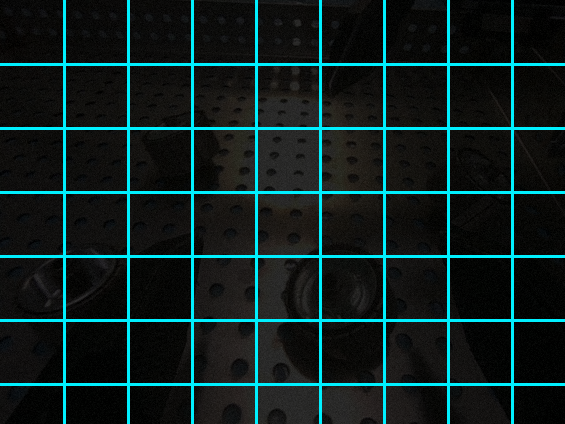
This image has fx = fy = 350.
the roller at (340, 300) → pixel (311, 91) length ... 18.5 centimetres
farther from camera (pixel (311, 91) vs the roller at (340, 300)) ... pixel (311, 91)
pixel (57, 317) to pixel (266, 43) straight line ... 26.5 centimetres
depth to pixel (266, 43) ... 29.5 centimetres
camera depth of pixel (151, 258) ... 7.9 centimetres
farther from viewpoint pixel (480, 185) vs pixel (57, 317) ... pixel (480, 185)
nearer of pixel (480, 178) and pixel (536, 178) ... pixel (480, 178)
